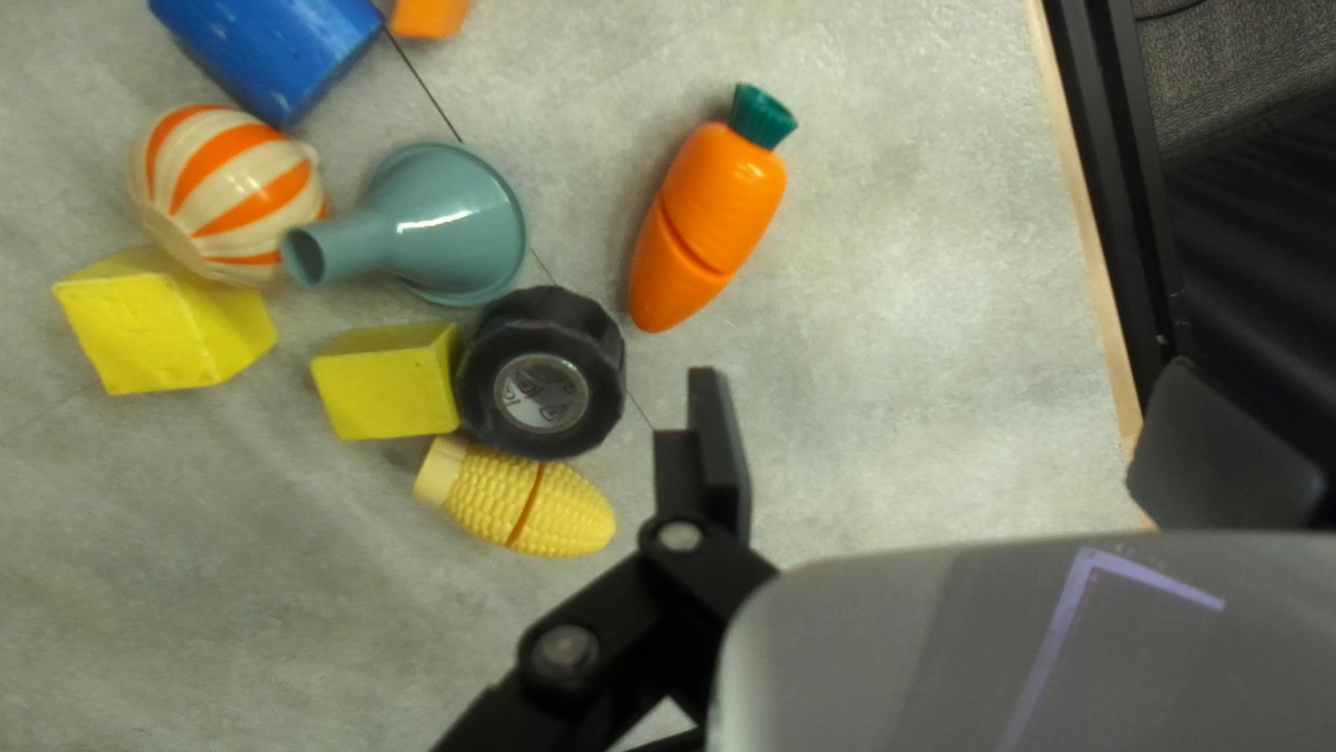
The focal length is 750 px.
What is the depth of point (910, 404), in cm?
28.9
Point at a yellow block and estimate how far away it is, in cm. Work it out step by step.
Pixel: (174, 327)
Edge pixels: (135, 249), (201, 386)
Span in the image = √((201 - 135)² + (386 - 249)²) = 152 px
Physical span ≈ 4.7 cm
Distance = focal length · physical span / span in the image = 750 · 4.7 / 152 = 23.2 cm
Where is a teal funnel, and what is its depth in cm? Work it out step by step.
Pixel: (433, 228)
Edge pixels: (398, 276), (416, 142)
Span in the image = √((416 - 398)² + (276 - 142)²) = 135 px
Physical span ≈ 4.1 cm
Distance = focal length · physical span / span in the image = 750 · 4.1 / 135 = 22.8 cm
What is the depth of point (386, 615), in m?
0.342
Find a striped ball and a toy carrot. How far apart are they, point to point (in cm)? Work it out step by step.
Striped ball: pixel (225, 181), depth ≈ 19.2 cm
Toy carrot: pixel (717, 202), depth ≈ 21.3 cm
Gap in the image plane ≈ 12.7 cm
Depth gap = 21.3 - 19.2 = 2.1 cm
Straight-line distance = √(gap in the image plane² + depth gap²) = √(12.7² + 2.1²) = 12.9 cm
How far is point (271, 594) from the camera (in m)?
0.333
